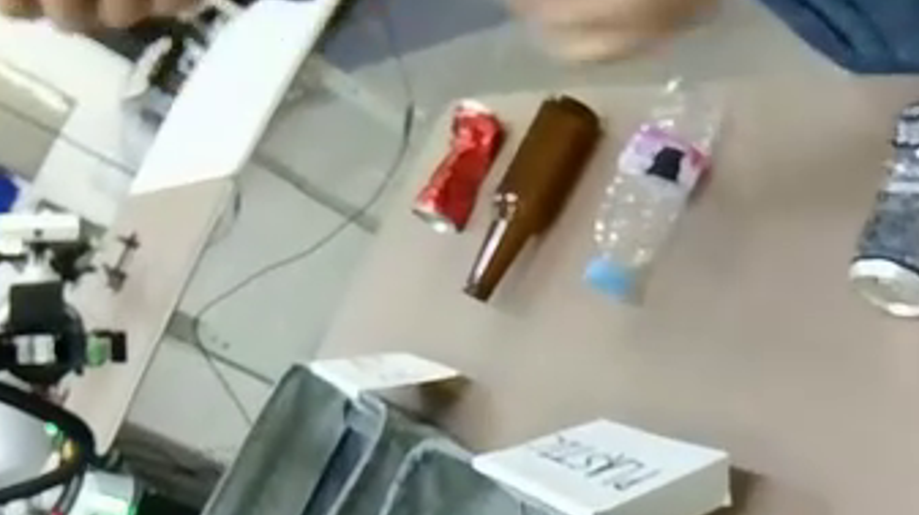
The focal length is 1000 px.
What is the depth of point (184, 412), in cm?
259.5
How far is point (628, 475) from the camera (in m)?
0.54
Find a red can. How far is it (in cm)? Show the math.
Position in the image: (445, 203)
Edge pixels: (436, 226), (485, 111)
Size in the image = √((485 - 436)² + (226 - 111)²) = 125 px
Physical size ≈ 12.8 cm
Distance from the camera = focal length × physical size / size in the image = 1000 × 12.8 / 125 = 102.4 cm
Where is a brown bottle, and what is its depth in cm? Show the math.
Position in the image: (554, 148)
Edge pixels: (471, 296), (581, 104)
Size in the image = √((581 - 471)² + (296 - 104)²) = 221 px
Physical size ≈ 19.7 cm
Distance from the camera = focal length × physical size / size in the image = 1000 × 19.7 / 221 = 89.1 cm
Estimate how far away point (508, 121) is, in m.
1.01
